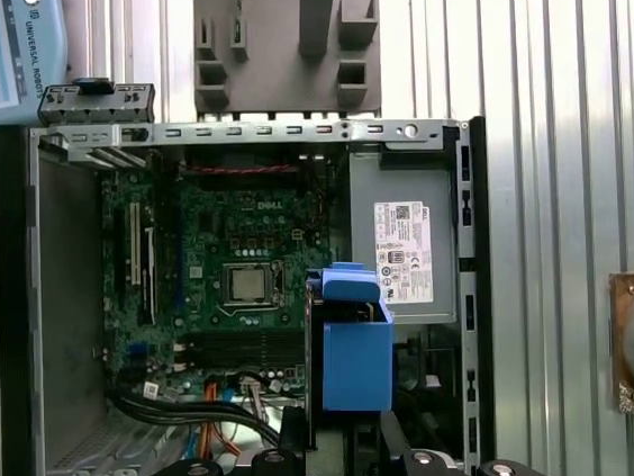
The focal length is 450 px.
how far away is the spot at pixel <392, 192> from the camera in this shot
The distance between the lens and the spot at pixel <392, 192> is 13.5 in.
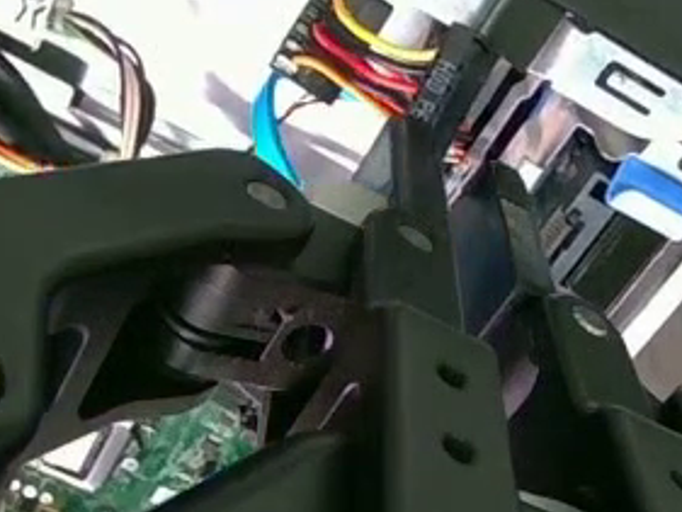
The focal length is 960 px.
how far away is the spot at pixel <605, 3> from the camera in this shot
The distance between the lens and the spot at pixel <605, 3> is 6.0 in.
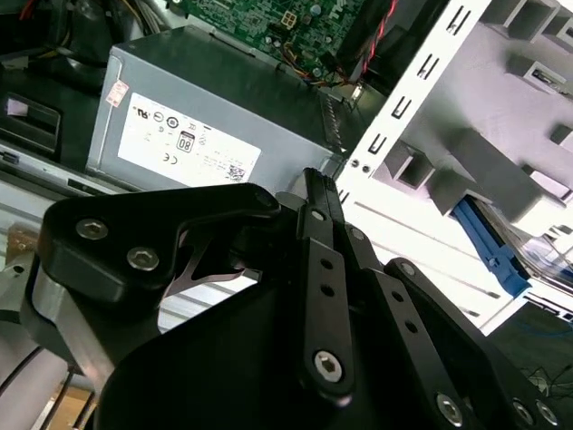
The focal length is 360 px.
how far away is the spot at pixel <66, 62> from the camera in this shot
The distance between the lens and the spot at pixel <66, 62> is 12.9 in.
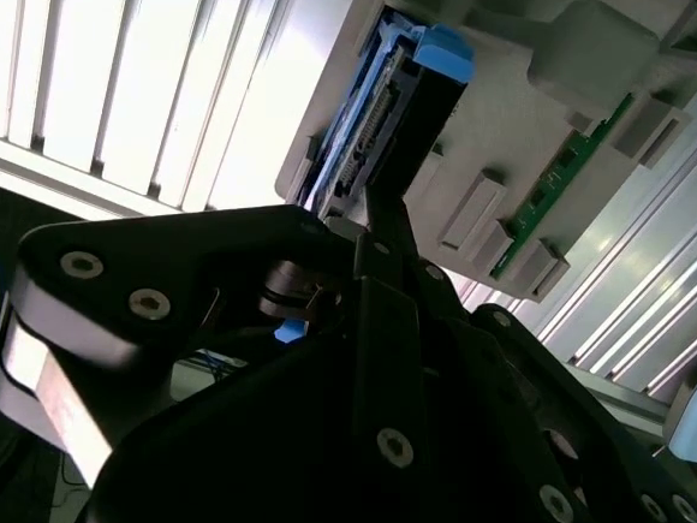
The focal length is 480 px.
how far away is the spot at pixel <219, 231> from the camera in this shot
The distance between the lens and the spot at pixel <219, 231> is 4.0 in.
